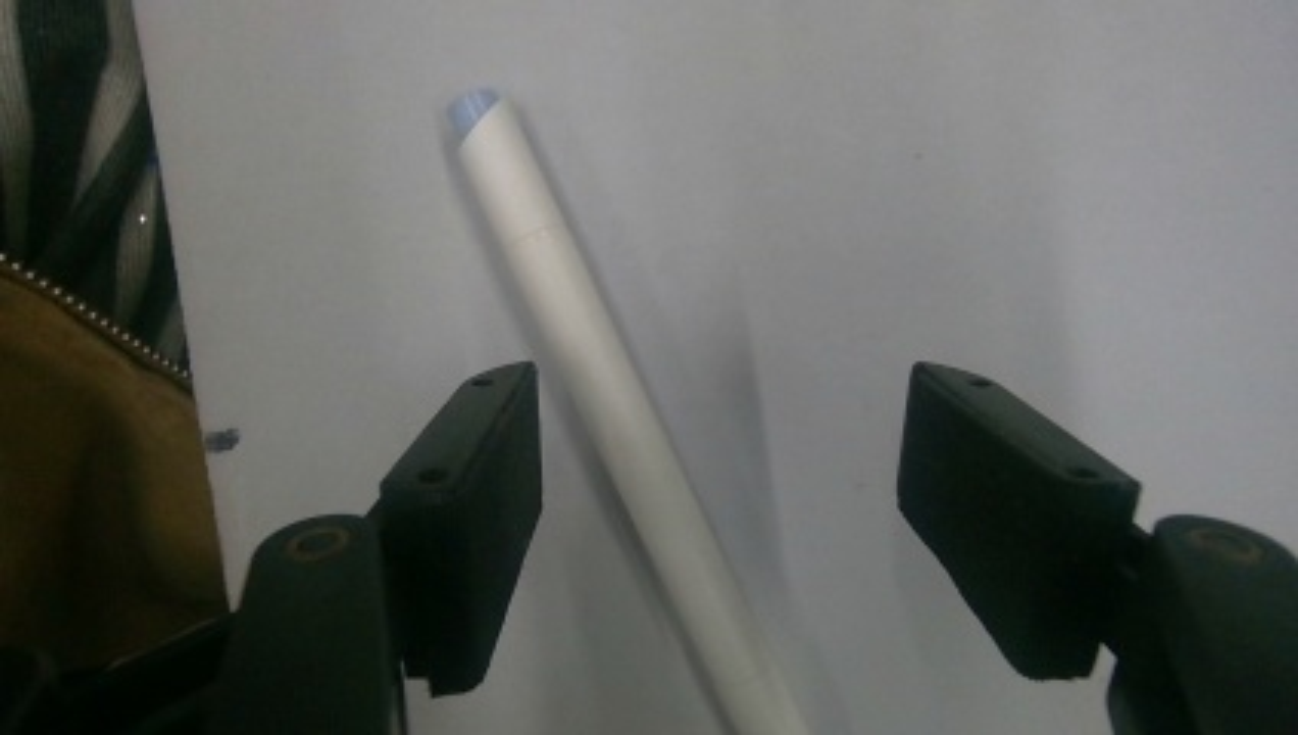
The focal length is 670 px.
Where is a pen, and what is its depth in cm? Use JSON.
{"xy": [613, 399], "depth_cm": 12.7}
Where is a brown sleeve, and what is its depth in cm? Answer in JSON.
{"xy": [93, 491], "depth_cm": 18.7}
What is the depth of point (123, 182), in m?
0.165
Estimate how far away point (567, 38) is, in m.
0.132
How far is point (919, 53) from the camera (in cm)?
14.0
